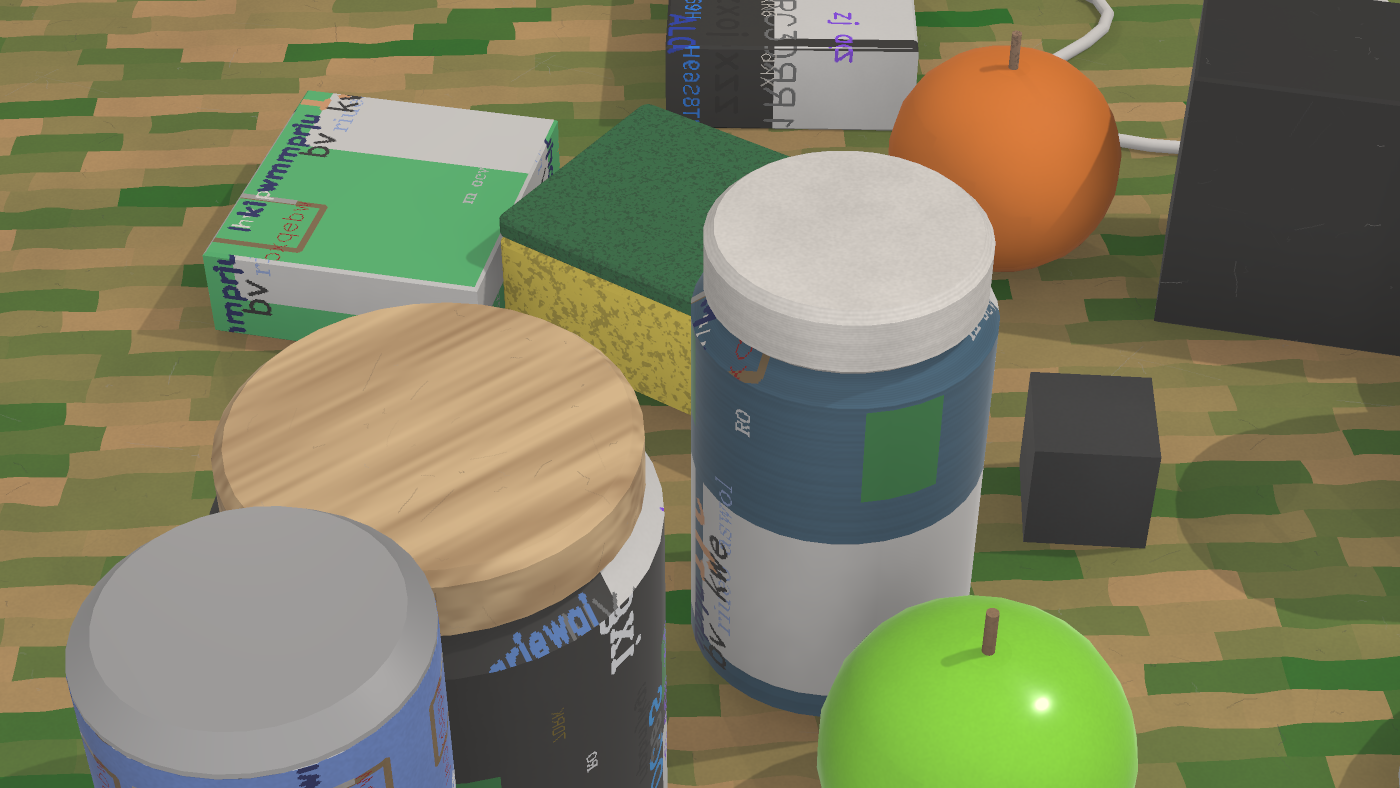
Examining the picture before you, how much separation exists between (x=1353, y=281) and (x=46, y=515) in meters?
0.33

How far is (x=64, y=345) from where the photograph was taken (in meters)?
0.58

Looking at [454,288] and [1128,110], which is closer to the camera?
[454,288]

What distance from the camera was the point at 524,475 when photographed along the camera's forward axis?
0.38 meters

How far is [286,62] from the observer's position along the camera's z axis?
0.69 metres

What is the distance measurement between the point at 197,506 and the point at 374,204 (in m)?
0.10

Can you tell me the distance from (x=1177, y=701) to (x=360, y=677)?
23.3cm

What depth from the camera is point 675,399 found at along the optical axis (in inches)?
22.06

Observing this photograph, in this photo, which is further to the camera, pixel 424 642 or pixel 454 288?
pixel 454 288

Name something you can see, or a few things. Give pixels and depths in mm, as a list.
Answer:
- cube [1089, 460]: 511 mm

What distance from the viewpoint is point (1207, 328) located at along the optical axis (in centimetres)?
59.0

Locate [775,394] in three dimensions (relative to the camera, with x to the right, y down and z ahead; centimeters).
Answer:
(1.4, 0.0, 42.7)

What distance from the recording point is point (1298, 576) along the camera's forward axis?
52.0cm

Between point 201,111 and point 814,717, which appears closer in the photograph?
point 814,717

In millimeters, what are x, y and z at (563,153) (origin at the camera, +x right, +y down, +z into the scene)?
(-39, -69, 652)

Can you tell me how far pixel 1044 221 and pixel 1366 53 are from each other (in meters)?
0.09

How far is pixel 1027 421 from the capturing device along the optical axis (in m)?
0.53

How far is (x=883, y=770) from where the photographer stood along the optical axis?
419 millimetres
